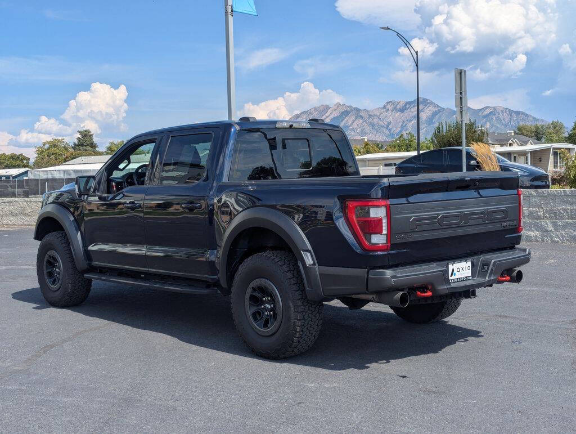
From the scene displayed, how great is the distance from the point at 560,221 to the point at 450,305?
22.7ft

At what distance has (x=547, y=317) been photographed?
6.49 metres

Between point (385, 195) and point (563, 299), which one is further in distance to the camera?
point (563, 299)

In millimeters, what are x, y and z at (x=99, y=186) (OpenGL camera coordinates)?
(-2037, 334, -7051)

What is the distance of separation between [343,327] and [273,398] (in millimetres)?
2080

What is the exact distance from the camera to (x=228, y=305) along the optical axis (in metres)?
7.43

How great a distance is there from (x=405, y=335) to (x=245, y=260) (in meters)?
1.68

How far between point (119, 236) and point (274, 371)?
2508 millimetres

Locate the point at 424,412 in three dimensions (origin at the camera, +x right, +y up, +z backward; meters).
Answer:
(0.84, -1.19, -3.99)

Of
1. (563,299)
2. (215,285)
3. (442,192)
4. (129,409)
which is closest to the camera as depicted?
(129,409)

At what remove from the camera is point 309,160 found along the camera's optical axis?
6.38 meters

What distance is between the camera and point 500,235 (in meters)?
5.37

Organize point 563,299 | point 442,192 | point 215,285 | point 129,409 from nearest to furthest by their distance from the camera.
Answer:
point 129,409
point 442,192
point 215,285
point 563,299

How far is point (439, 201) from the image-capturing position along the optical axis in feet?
15.8

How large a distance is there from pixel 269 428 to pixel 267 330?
139cm

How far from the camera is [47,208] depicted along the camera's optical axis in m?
7.53

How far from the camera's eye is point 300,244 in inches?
192

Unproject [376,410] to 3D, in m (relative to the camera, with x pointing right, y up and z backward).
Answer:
(0.55, -1.20, -4.05)

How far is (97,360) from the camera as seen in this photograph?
17.3 ft

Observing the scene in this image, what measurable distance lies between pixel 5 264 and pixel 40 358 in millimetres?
6420

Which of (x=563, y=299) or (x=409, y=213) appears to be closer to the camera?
(x=409, y=213)

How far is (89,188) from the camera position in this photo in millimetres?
7129
